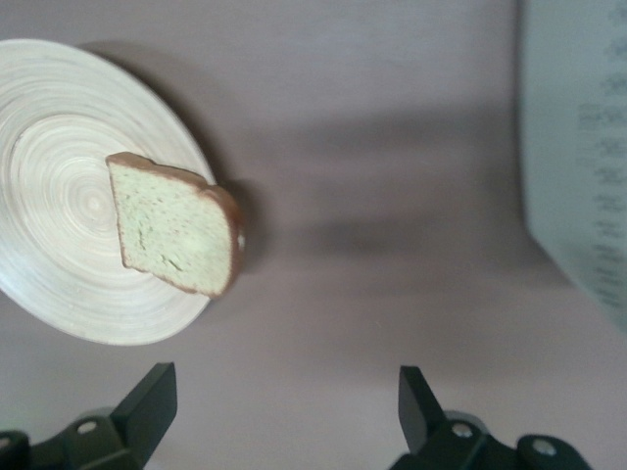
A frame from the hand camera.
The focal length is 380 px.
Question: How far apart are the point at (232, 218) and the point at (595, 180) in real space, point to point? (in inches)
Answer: Best guess: 9.4 inches.

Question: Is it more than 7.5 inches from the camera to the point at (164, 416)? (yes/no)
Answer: No.

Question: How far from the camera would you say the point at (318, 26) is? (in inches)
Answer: I'd estimate 11.8 inches.

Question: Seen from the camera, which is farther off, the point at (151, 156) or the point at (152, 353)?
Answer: It's the point at (152, 353).

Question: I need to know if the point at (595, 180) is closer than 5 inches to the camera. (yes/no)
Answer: No.

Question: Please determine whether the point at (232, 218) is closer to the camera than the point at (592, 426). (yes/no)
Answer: Yes.

